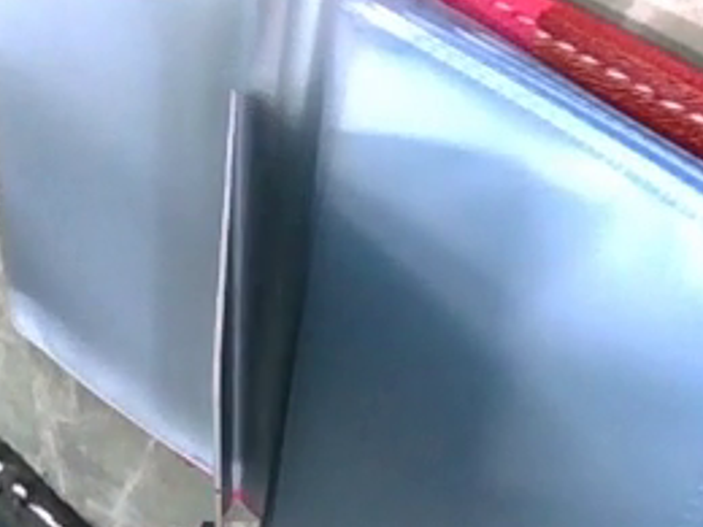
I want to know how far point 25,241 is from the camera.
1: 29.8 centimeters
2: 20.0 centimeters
2
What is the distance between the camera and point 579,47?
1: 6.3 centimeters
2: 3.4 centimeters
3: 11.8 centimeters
3
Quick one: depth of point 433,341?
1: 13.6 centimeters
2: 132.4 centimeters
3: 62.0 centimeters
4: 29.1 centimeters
1
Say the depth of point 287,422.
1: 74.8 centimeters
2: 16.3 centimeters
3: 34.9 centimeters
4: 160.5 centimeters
2
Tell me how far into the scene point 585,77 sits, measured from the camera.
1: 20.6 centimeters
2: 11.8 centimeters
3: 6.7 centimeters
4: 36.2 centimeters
2
